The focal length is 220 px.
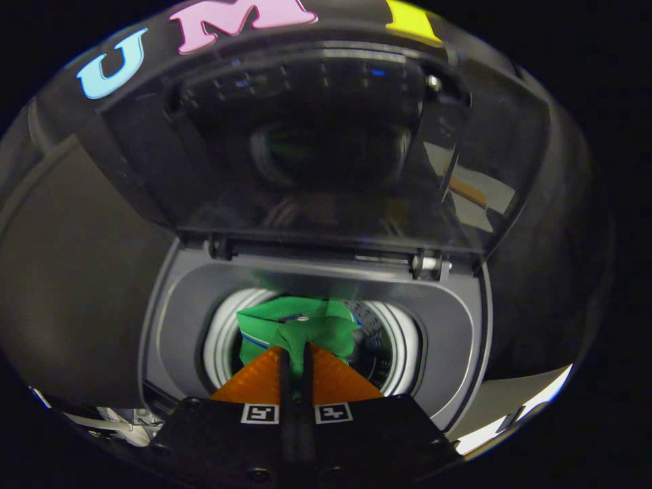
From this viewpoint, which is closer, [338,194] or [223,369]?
[338,194]

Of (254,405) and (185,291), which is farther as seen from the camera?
(185,291)

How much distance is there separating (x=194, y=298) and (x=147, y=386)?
15.6 cm

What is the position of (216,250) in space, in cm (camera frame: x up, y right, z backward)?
(-0.6, -10.9, -20.5)

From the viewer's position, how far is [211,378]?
0.676ft

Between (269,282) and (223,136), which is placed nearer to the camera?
(223,136)

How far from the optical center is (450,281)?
193mm

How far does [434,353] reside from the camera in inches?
7.59

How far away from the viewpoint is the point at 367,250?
0.643 ft

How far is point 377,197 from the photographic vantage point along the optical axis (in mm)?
140

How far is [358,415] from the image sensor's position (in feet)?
0.187

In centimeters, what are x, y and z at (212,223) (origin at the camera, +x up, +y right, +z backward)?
(2.3, -10.3, -18.3)

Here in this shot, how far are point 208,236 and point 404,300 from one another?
21.6 centimetres

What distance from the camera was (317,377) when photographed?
94 mm

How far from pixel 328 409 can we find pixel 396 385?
18.8 centimetres

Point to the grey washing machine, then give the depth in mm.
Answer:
[456,339], 172 mm

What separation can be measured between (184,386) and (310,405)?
202 mm

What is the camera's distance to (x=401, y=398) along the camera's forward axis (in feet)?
0.217

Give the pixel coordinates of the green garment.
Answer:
[293,326]
